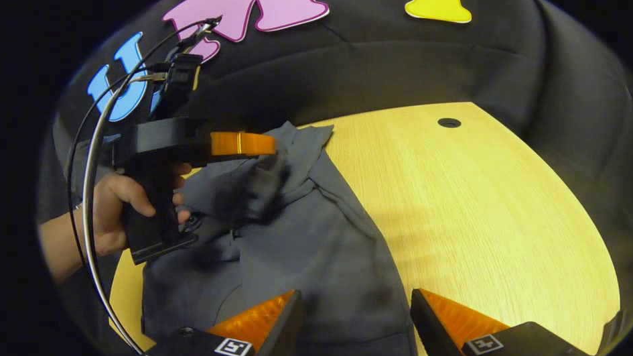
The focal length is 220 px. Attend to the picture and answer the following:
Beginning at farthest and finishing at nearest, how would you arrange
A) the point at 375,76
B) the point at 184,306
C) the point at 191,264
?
the point at 375,76 > the point at 191,264 > the point at 184,306

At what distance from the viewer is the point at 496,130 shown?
341 millimetres

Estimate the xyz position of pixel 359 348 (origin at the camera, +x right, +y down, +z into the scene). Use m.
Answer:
(0.033, 0.184, 0.140)

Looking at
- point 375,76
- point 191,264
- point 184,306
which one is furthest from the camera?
point 375,76

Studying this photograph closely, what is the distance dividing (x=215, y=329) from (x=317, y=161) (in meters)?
0.35

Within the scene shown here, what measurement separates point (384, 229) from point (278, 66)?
0.46m

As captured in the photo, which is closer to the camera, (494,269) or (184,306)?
(494,269)

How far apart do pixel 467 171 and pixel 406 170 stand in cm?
10.5

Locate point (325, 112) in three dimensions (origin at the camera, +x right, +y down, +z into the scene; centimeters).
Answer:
(2.1, -21.0, 58.0)

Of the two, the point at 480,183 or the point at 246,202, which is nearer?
the point at 480,183

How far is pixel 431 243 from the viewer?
0.21 m

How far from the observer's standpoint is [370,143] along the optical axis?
0.44 meters

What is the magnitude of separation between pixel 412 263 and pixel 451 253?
0.157 ft

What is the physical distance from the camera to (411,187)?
298 millimetres

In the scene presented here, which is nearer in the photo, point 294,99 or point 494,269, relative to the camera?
point 494,269

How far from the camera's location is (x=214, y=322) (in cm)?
20.6

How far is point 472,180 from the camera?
0.26 metres

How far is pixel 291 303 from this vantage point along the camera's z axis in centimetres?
11.7

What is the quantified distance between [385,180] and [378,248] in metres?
0.15

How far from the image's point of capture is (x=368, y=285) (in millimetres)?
199

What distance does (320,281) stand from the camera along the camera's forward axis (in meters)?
0.22

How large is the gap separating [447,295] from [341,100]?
1.773 ft

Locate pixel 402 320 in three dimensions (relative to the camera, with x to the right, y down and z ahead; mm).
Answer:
(79, 155, 153)
